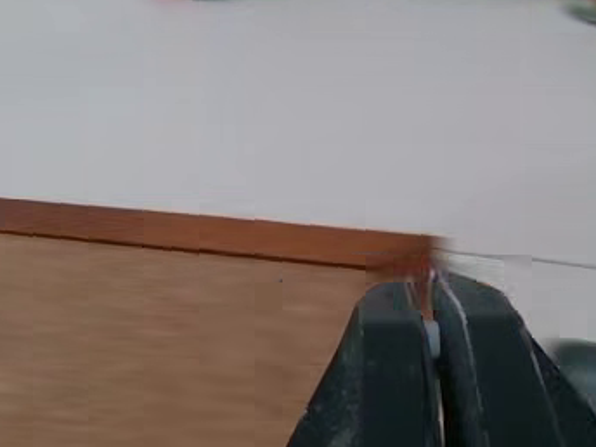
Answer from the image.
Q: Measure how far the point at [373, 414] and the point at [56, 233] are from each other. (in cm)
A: About 20.5 cm.
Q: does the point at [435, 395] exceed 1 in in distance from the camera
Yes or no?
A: yes
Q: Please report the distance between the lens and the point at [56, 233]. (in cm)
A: 24.7 cm from the camera.
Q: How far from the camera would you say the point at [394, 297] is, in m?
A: Approximately 0.085 m.
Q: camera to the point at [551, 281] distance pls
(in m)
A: 0.214 m or so.
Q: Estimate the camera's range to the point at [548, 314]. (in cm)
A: About 20.3 cm from the camera.
